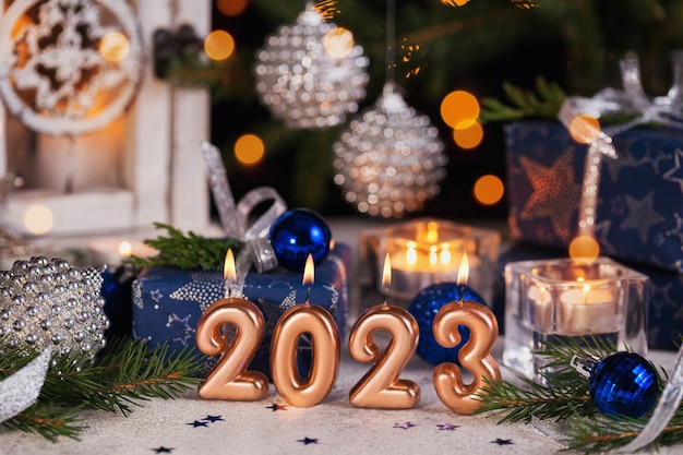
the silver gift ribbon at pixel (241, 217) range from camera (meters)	0.865
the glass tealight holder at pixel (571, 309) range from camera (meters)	0.796
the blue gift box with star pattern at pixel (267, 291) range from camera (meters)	0.779
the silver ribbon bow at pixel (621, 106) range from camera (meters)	0.918
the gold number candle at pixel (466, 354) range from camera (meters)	0.751
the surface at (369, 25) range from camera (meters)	1.025
